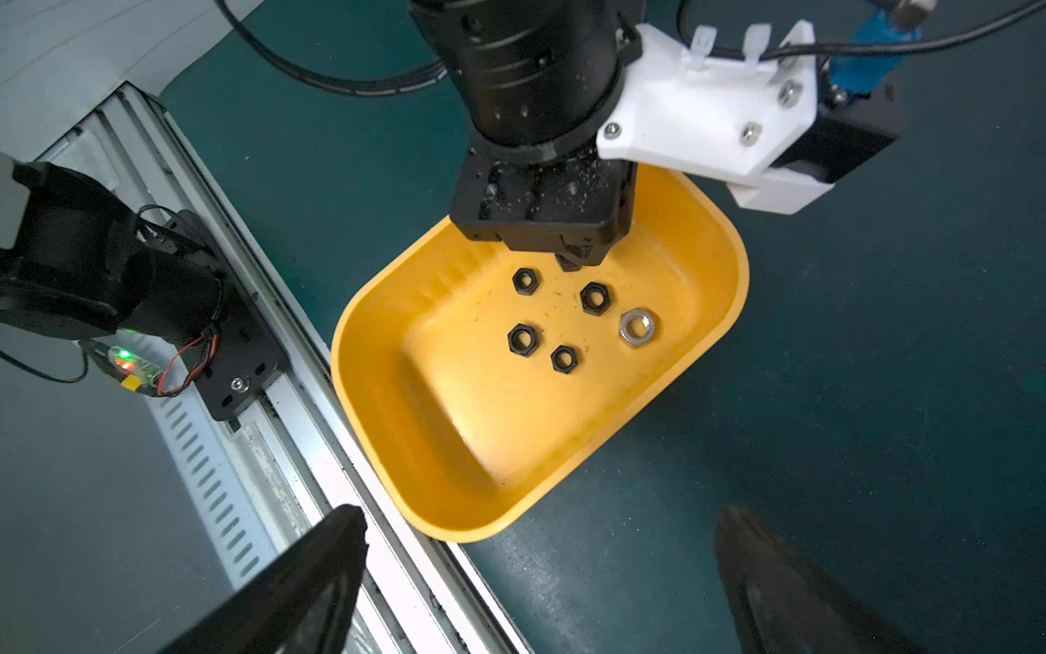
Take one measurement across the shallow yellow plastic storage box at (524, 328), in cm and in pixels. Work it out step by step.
True span ≈ 24.8 cm
Edge pixels: (371, 462), (692, 183)
Apparent span = √((692 − 371)² + (462 − 183)²) = 425 px
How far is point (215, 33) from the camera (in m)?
0.421
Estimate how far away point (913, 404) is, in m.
0.240
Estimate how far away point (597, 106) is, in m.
0.128
